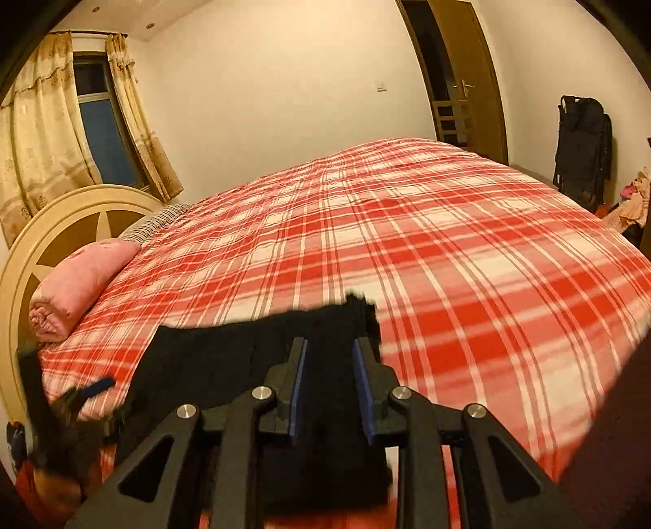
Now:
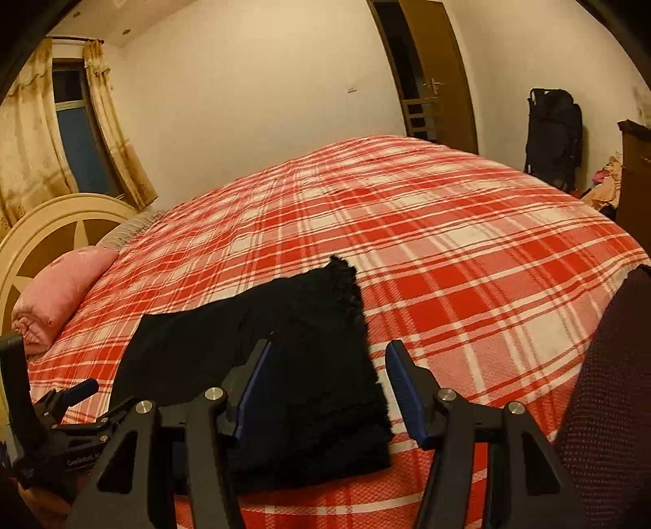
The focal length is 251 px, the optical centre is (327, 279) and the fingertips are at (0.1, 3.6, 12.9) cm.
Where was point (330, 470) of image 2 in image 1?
[332, 500]
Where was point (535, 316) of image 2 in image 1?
[553, 364]
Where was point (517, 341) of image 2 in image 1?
[532, 392]
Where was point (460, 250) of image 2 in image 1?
[487, 282]
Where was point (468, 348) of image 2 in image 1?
[481, 396]
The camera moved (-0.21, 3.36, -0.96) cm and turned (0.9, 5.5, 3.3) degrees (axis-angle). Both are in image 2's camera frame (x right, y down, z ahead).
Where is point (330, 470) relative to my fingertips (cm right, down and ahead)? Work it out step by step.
In image 1: (332, 500)
Lens distortion: too large to triangulate
Depth ≈ 12.1 cm
Right of the camera ≈ 0.2 cm
Down from the camera ≈ 11.7 cm
Offset = (right, down, depth) − fingertips = (0.2, 11.7, 12.1) − (0.1, 3.6, 12.9) = (0.1, 8.1, -0.8) cm
Between the fingers? no
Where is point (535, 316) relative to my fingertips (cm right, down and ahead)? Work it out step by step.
In image 1: (553, 364)
Lens distortion: too large to triangulate
Depth ≈ 17.2 cm
Right of the camera ≈ 19.4 cm
Down from the camera ≈ 3.4 cm
Offset = (right, down, depth) − fingertips = (19.4, 3.4, 17.2) − (0.1, 3.6, 12.9) = (19.3, -0.2, 4.3) cm
Between the fingers? no
